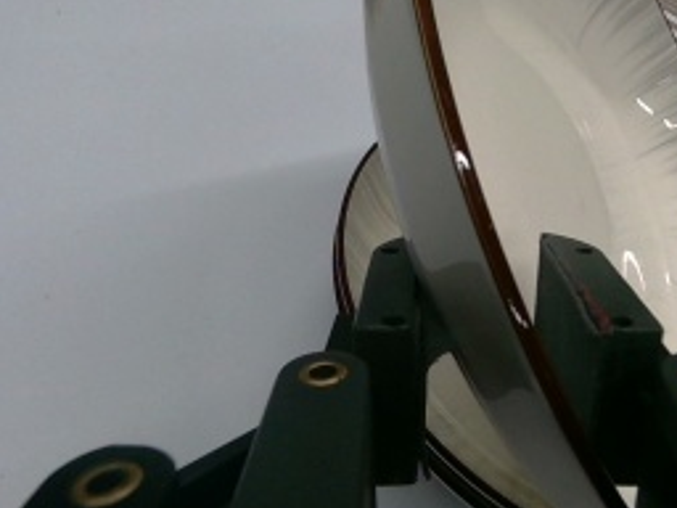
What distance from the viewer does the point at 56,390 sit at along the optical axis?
6.64 inches

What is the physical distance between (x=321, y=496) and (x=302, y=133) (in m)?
0.220

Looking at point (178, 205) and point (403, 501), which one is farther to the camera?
point (178, 205)

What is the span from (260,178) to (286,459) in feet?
0.615

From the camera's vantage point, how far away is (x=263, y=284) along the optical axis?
20.0 cm

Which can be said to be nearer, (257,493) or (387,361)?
(257,493)

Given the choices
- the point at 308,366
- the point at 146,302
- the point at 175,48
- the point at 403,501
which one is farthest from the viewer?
the point at 175,48

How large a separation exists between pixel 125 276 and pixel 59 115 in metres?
0.092

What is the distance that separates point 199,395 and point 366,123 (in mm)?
151

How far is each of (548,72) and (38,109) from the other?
0.199m

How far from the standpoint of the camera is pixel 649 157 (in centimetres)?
18.8

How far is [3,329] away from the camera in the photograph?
0.180 m

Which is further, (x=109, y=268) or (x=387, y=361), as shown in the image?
(x=109, y=268)

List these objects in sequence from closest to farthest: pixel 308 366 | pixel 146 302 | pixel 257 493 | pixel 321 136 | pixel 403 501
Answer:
pixel 257 493
pixel 308 366
pixel 403 501
pixel 146 302
pixel 321 136

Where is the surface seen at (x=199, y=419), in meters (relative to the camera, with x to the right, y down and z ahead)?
(-0.038, 0.046, 0.166)

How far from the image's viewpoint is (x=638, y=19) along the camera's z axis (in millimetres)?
178

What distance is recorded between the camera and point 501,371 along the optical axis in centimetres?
7.2

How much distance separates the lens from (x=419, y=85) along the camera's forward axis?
0.234 ft

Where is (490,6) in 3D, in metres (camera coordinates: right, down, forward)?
(0.040, -0.066, 0.148)

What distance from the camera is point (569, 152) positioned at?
173mm

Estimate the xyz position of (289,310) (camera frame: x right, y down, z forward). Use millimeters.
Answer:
(-15, 19, 194)

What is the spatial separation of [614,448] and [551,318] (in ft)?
0.078

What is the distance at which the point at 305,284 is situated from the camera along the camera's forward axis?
0.662 ft
